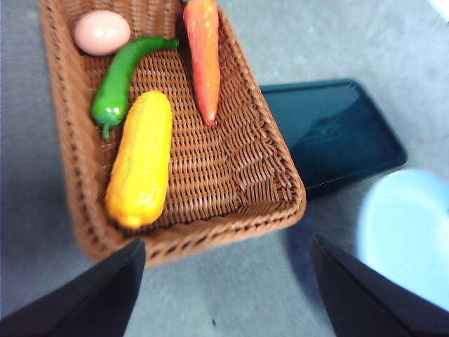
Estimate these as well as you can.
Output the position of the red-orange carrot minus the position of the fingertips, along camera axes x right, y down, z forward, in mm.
(-31, -155, 229)
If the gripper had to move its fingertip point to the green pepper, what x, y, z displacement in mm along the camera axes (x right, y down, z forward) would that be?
(-107, -114, 184)
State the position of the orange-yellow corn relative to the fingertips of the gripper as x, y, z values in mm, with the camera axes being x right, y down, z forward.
(-74, -39, 138)
